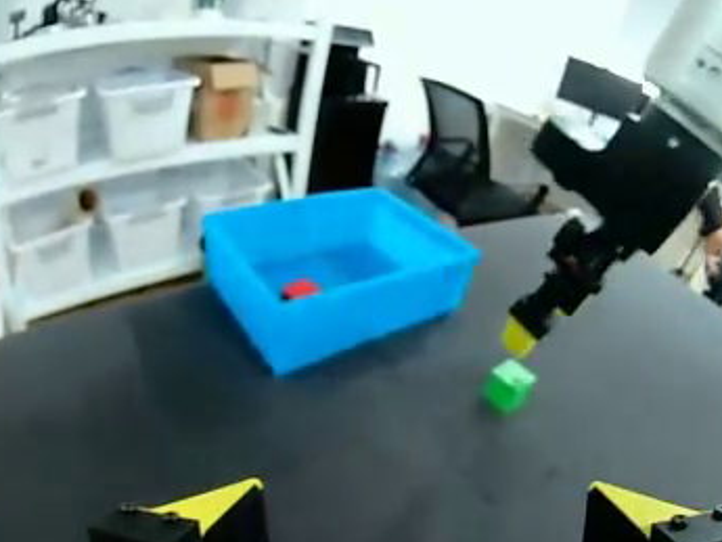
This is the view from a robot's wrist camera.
* **Distance (the box at pixel (346, 306), the green cube at pixel (511, 386)):** 149 mm.
* **the spot at pixel (172, 513) camera depth:** 76 mm.
* **viewer distance to the box at pixel (346, 306):** 352 mm.
